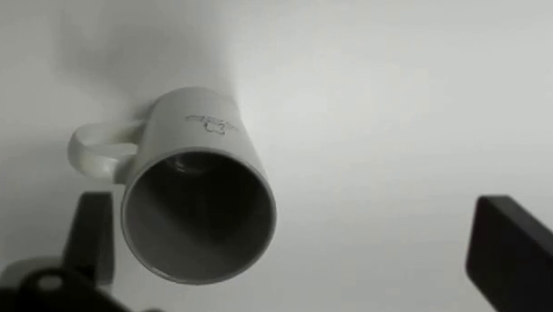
**Depth of the spot at column 218, row 36 from the viewer? Give it in mm. Leave out the unit.**
443

**What's the straight distance from the spot at column 56, row 69 over to the spot at column 239, row 54? Give it in mm. Leave out the unit.**
124

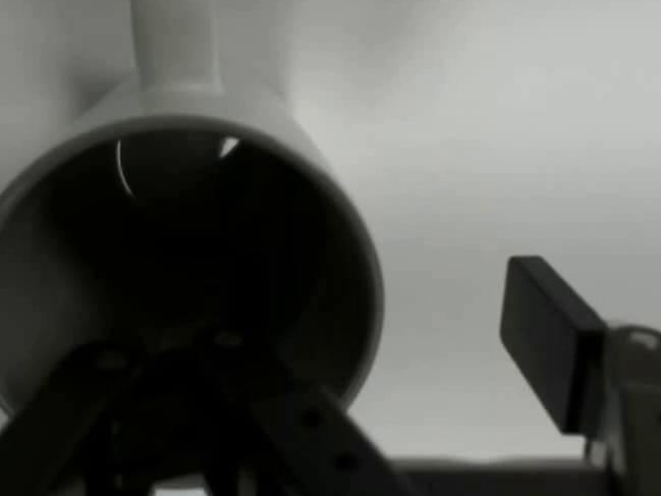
**Depth of the spot at column 359, row 25 from the viewer? Give it in mm. Leave out the unit.**
249

**What's the straight distance from the spot at column 359, row 25 over to the spot at column 268, row 405? Give it in mm. Leave out the unit.**
178

